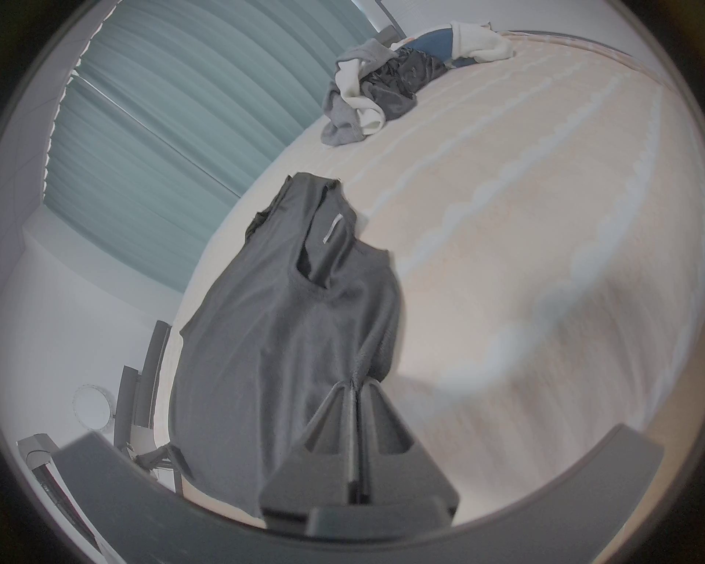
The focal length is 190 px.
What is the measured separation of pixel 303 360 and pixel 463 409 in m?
0.100

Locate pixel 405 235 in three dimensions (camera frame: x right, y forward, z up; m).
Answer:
(0.039, 0.133, 0.034)

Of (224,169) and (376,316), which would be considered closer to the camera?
(376,316)

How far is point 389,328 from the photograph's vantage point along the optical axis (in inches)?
3.98

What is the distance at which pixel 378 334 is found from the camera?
9.9 cm

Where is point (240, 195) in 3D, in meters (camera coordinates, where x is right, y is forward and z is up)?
(-0.958, 1.404, 0.741)

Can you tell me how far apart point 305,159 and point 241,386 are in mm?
515

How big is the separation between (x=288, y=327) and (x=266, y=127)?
1590 millimetres

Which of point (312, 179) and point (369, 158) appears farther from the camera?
point (312, 179)

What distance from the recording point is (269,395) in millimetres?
126

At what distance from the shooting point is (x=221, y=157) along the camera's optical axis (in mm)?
1131

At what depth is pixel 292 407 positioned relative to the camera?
0.111 meters

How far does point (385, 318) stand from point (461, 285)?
0.148 feet

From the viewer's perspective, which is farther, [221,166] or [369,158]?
[221,166]

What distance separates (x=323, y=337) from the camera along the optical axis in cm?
12.1

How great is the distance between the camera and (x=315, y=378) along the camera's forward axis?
109 mm

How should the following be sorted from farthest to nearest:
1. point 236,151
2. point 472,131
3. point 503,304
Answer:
point 236,151, point 472,131, point 503,304

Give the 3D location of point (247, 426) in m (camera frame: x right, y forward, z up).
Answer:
(-0.092, 0.130, -0.127)

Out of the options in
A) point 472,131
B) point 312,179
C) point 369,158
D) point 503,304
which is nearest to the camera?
point 503,304

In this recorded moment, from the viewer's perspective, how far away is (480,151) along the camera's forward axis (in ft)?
0.395

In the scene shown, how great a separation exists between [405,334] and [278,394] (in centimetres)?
10.3

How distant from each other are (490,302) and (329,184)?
0.717ft

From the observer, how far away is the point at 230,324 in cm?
23.9
